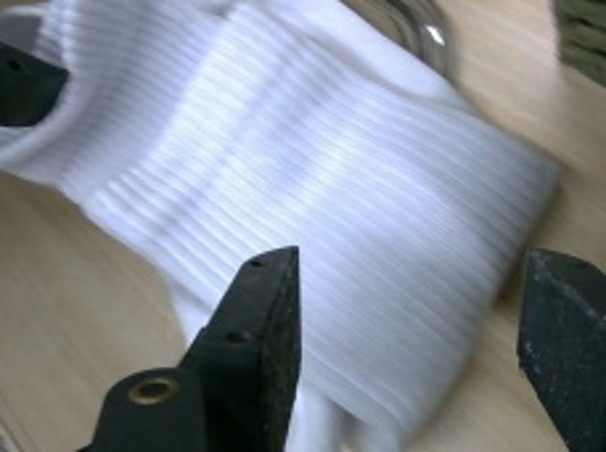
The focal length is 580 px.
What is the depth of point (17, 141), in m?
0.152
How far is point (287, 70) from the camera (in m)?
0.150
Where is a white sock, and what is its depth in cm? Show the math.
Position in the image: (252, 133)
Edges: (41, 28), (466, 351)
Apparent span = √((466 − 41)² + (351 − 28)²) = 534 px
True span ≈ 13.7 cm
Depth = focal length × true span ÷ apparent span = 580 × 13.7 ÷ 534 = 14.9 cm
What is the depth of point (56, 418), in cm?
18.8
